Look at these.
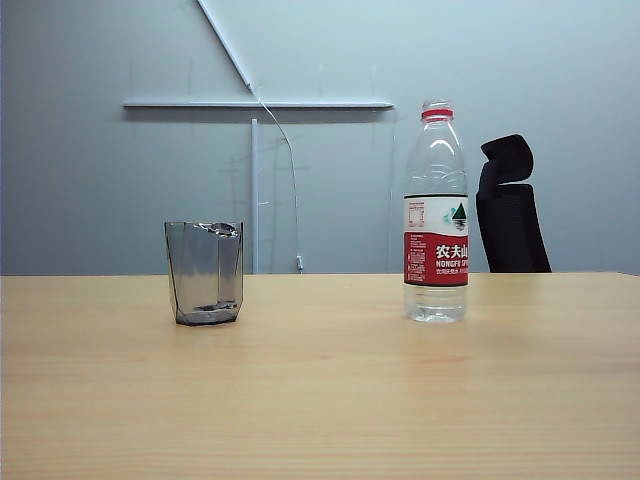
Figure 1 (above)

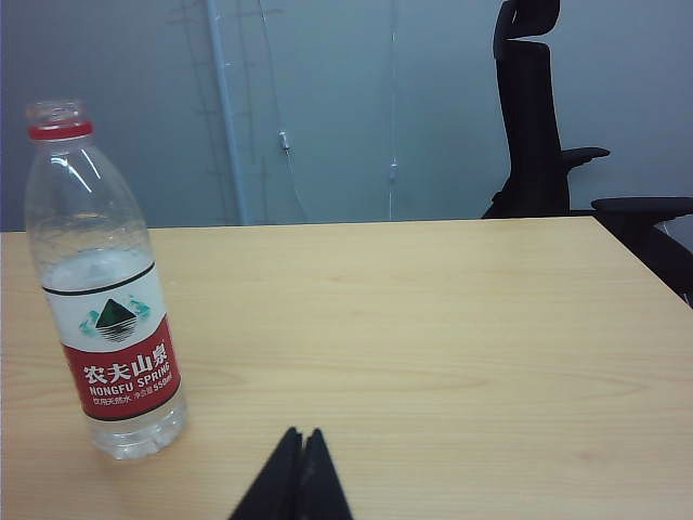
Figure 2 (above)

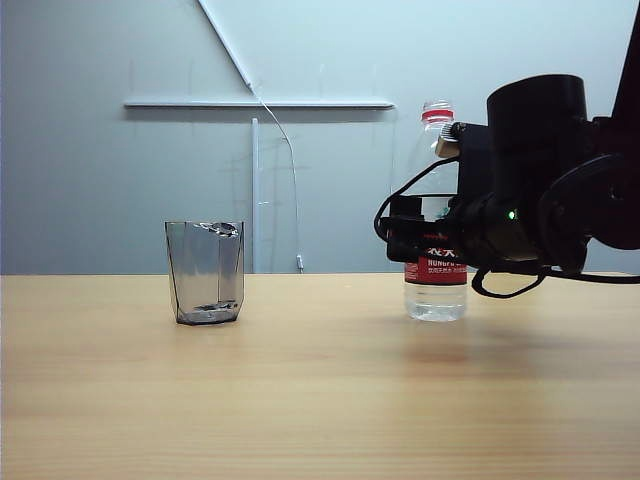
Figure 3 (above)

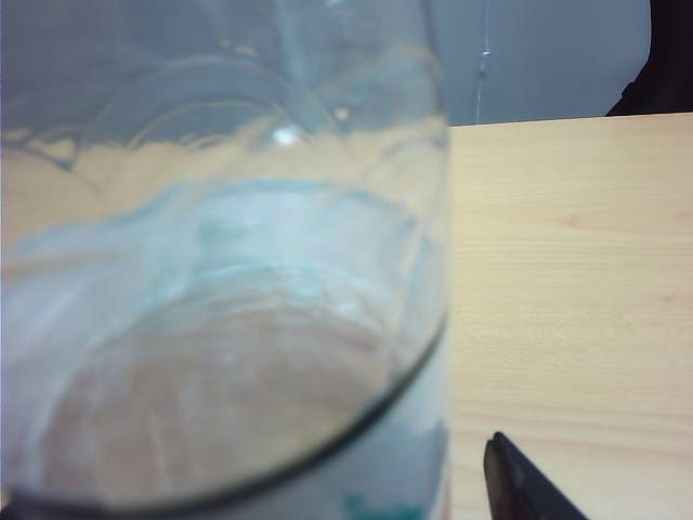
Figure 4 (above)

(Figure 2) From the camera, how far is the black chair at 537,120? 117.1 centimetres
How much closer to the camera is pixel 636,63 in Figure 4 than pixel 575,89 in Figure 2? 24.4 centimetres
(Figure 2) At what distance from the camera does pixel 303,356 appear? 43.3 centimetres
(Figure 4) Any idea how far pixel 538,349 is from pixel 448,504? 9.0 centimetres
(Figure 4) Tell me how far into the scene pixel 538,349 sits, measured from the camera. 23.2 centimetres
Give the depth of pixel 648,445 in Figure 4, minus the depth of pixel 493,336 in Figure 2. -26.1 centimetres
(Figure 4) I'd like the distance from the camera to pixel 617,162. 39.4 centimetres
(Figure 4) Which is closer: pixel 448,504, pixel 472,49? pixel 448,504
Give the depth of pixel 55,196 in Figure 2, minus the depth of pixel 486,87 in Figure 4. -131.0 centimetres
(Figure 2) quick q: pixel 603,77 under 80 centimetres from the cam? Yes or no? no
